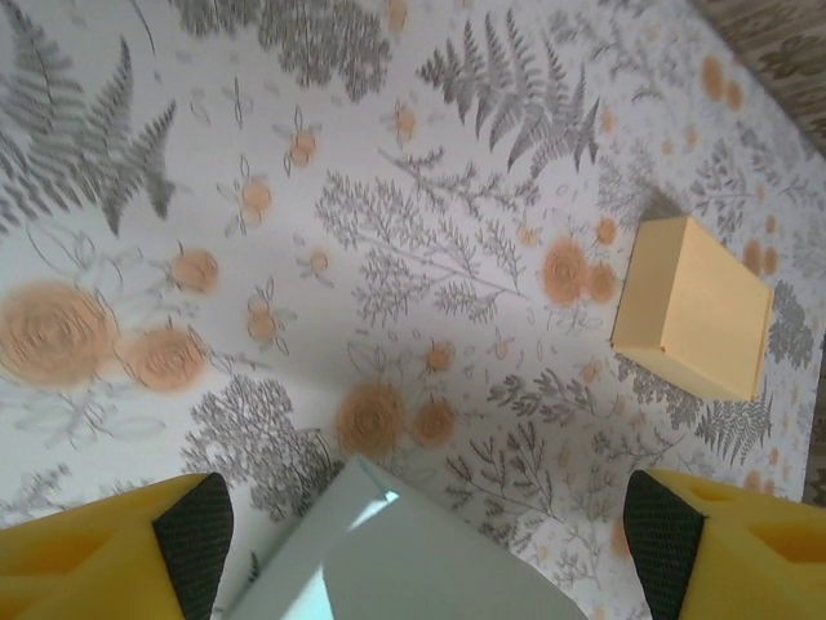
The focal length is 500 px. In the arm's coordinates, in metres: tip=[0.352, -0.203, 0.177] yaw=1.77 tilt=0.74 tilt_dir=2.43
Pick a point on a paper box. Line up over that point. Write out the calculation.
Paper box: pixel (695, 310)
Spot straight below the gripper: (217, 383)
Error right in the picture ≈ 0.324 m
Error up in the picture ≈ 0.023 m
Picture right, in the arm's axes = (cos(yaw), sin(yaw)) = (cos(1.77), sin(1.77)) = (-0.198, 0.980)
Picture up, in the arm's axes = (-sin(yaw), cos(yaw)) = (-0.980, -0.198)
Move = error right × picture right + error up × picture up = 0.324 × (-0.198, 0.980) + 0.023 × (-0.980, -0.198) = (-0.087, 0.313) m
Target = tip + move = (0.352, -0.203) + (-0.087, 0.313) = (0.265, 0.110) m
Distance to move = √((-0.087)² + 0.313²) = 0.325 m
Lined up before the move (within 0.02 m)? 0.325 ≥ 0.02, so no
